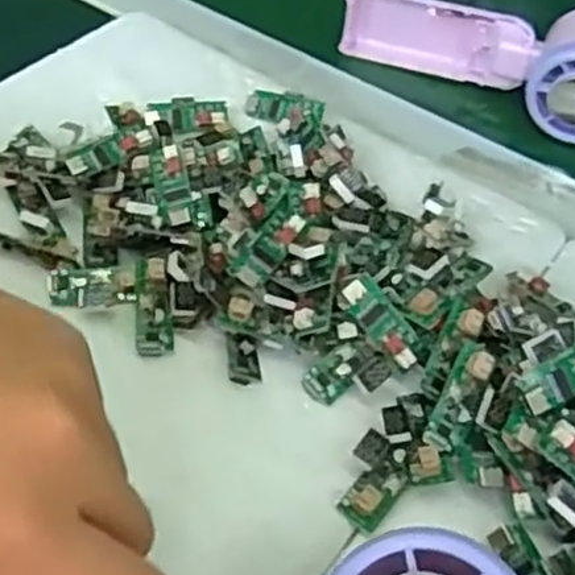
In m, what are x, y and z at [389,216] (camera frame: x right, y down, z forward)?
(0.044, -0.031, 0.363)

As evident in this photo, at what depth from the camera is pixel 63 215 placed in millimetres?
360

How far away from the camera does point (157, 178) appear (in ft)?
1.15

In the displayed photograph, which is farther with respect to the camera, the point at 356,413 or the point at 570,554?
the point at 356,413

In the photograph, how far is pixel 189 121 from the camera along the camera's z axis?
0.40 metres

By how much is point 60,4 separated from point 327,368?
311 millimetres

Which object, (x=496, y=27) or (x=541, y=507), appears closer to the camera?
(x=541, y=507)

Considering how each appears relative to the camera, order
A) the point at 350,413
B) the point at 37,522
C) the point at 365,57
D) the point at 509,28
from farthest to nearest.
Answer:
1. the point at 365,57
2. the point at 509,28
3. the point at 350,413
4. the point at 37,522

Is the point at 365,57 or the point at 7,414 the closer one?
the point at 7,414

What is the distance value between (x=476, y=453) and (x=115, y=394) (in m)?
0.13

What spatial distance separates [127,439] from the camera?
30.0cm

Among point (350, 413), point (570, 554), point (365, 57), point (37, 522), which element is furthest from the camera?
point (365, 57)

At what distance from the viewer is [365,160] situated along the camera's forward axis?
1.318ft

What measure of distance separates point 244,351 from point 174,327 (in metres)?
0.03

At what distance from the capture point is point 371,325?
31.1cm

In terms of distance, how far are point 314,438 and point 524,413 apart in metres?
0.07

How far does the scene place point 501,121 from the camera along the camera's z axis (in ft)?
1.55

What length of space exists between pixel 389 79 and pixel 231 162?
0.532 feet

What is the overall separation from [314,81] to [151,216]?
6.36 inches

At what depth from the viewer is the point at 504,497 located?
0.927 feet

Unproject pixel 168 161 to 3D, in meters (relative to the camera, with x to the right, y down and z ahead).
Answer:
(-0.050, -0.053, 0.351)

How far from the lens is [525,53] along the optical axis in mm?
438

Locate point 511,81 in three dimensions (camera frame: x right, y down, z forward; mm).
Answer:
(121, -112, 451)
